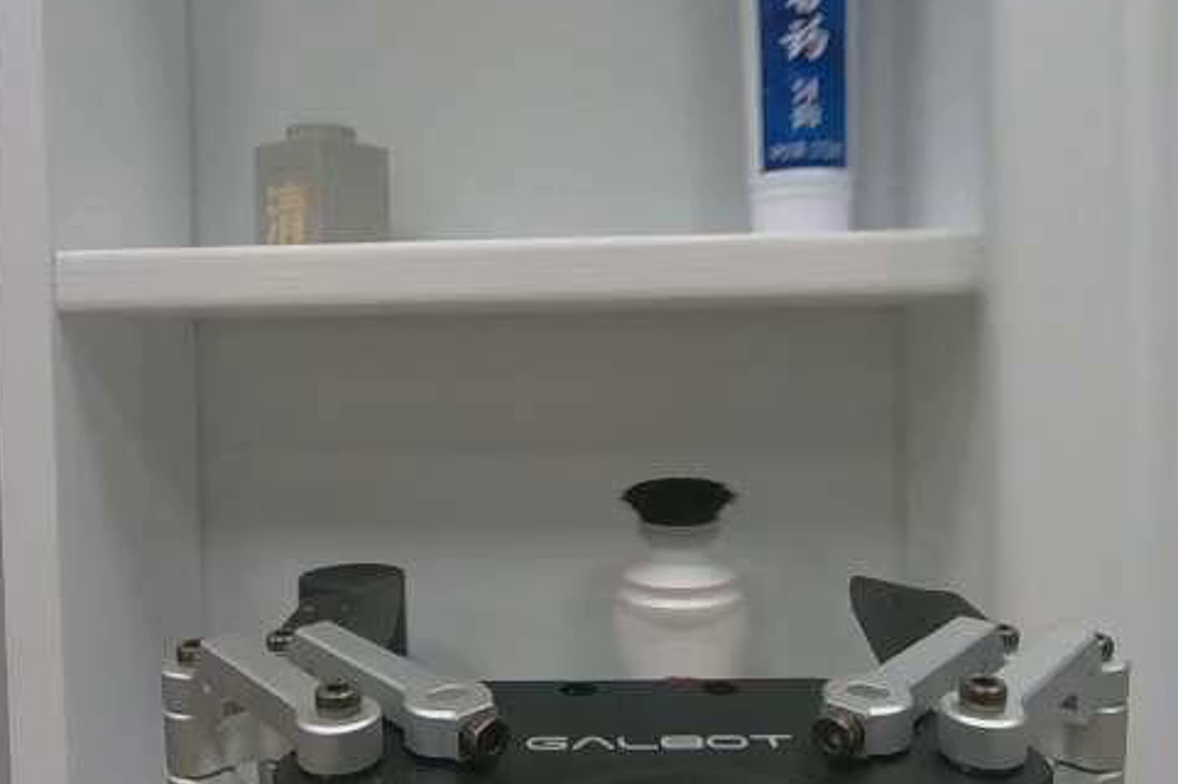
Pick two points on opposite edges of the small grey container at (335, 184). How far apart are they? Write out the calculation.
Physical size ≈ 4.3 cm
Edge pixels: (255, 184), (388, 184)
Apparent size = 388 - 255 = 133 px
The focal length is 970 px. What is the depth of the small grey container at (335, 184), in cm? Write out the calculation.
Depth = focal length × physical size / apparent size = 970 × 4.3 / 133 = 31.4 cm
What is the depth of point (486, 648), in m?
0.370
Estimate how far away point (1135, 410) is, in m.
0.238
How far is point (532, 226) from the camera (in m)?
0.361
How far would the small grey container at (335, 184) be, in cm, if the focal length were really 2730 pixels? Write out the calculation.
Depth = focal length × physical size / apparent size = 2730 × 4.3 / 133 = 88.3 cm
